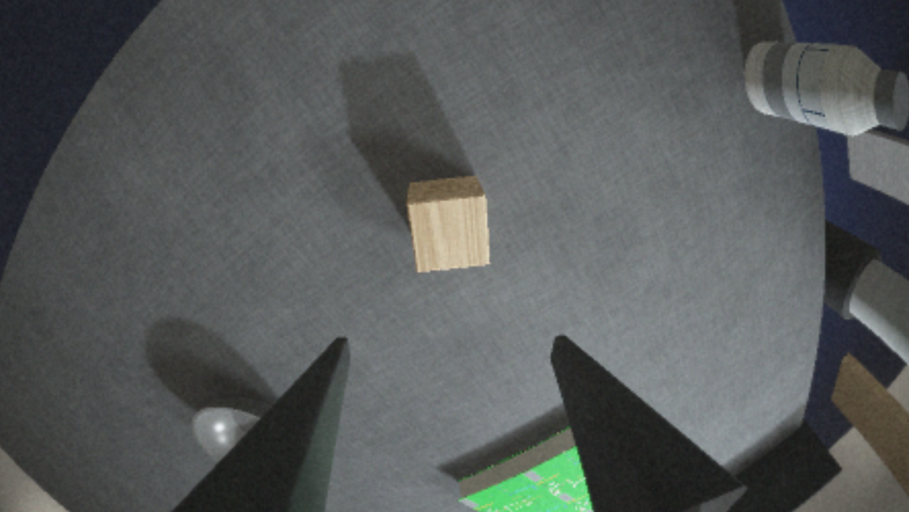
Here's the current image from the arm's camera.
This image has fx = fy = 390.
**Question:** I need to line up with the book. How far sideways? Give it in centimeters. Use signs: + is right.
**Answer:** 9.3

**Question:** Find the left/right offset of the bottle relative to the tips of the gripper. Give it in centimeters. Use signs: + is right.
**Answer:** 20.4

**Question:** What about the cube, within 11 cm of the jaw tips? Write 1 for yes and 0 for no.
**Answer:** 1

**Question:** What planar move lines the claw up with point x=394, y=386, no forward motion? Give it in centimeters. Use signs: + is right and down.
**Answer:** [-3.2, 12.5]

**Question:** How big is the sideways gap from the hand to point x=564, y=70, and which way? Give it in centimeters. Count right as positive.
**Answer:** 6.6

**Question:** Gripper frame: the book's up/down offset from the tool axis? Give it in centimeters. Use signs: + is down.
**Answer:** 25.4

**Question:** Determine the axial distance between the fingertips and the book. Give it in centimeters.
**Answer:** 8.4

